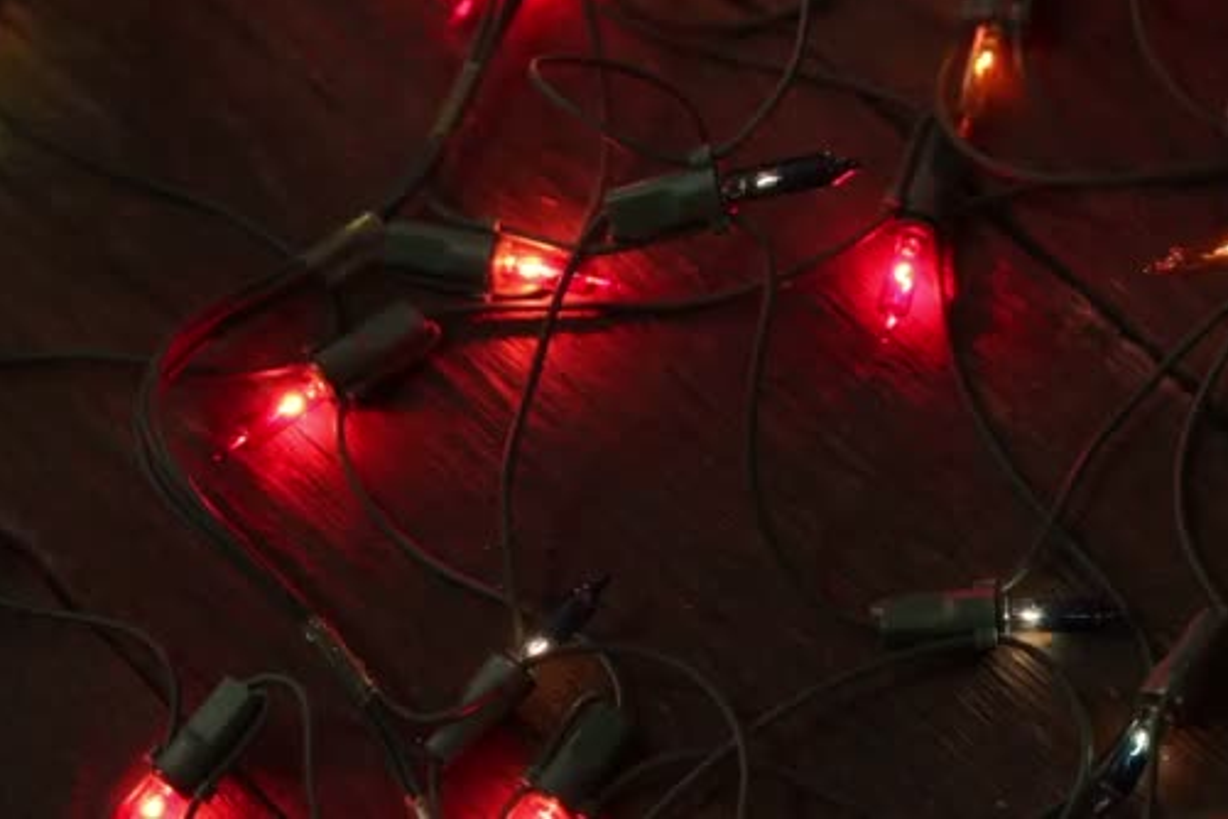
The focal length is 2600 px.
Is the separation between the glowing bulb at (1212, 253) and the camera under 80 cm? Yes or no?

yes

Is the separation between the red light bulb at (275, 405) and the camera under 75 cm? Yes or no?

yes

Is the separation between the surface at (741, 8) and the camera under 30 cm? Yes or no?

no

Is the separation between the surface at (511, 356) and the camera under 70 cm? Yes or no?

yes

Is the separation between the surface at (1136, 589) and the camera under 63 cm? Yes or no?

yes

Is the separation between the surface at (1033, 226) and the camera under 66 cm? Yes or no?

yes

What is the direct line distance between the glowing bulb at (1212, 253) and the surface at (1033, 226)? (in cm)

2.8 cm

